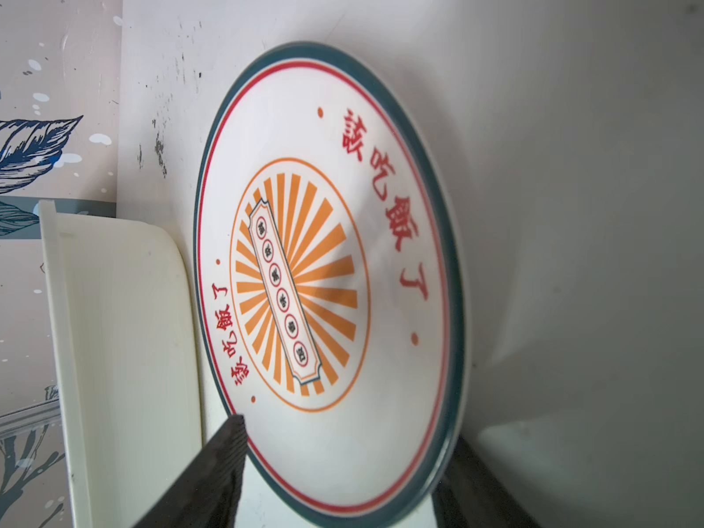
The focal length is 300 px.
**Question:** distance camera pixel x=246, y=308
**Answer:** It's about 16.0 centimetres away.

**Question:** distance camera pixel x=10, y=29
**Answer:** It's about 32.7 centimetres away.

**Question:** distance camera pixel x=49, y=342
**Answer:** It's about 64.5 centimetres away.

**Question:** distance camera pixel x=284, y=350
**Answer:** It's about 13.7 centimetres away.

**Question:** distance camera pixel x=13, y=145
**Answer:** It's about 39.6 centimetres away.

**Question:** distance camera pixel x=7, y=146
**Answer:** It's about 39.4 centimetres away.

